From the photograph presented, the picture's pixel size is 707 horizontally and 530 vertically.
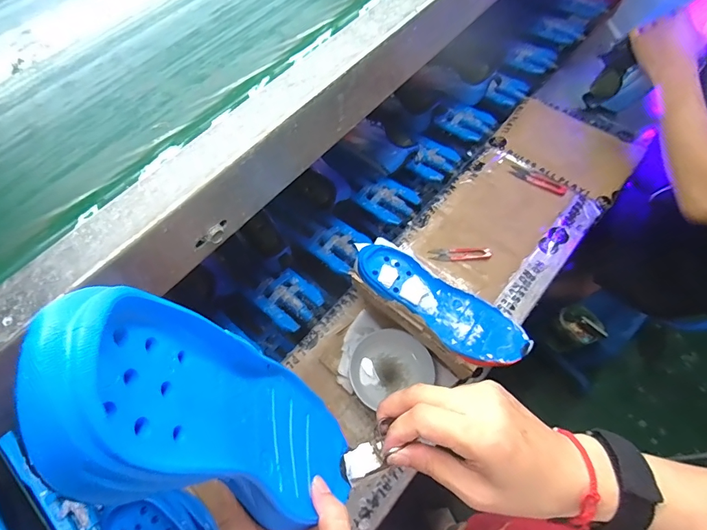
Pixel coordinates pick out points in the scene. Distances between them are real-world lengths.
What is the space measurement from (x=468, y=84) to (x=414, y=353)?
2.106 ft

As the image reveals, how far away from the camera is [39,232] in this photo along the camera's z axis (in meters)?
0.253

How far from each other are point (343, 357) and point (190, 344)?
0.408 m

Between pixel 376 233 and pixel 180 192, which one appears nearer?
pixel 180 192

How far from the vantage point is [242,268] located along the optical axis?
0.667 metres

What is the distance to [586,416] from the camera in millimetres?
1254

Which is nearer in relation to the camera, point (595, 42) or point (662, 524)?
point (662, 524)

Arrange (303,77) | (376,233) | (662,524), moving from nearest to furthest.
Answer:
(662,524) < (303,77) < (376,233)

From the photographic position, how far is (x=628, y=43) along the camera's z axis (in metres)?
0.764

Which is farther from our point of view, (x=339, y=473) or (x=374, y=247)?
(x=374, y=247)

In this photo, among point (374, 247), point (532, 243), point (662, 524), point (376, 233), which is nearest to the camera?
point (662, 524)

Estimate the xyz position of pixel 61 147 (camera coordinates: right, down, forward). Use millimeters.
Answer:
(-230, -92, 291)

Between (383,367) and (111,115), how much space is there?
0.451 metres

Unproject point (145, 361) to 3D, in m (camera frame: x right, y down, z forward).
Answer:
(-0.088, 0.041, 0.159)

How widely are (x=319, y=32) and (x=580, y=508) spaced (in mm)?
415

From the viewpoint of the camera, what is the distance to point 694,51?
0.703 metres

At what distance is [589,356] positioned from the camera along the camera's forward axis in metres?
1.230

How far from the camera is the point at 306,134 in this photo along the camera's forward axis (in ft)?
1.147

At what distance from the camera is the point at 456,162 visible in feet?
2.760

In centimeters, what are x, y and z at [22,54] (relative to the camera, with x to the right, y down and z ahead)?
(-31.2, -19.8, 34.5)

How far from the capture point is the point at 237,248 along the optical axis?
655 mm

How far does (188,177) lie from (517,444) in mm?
277

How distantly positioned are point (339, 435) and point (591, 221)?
0.634 metres
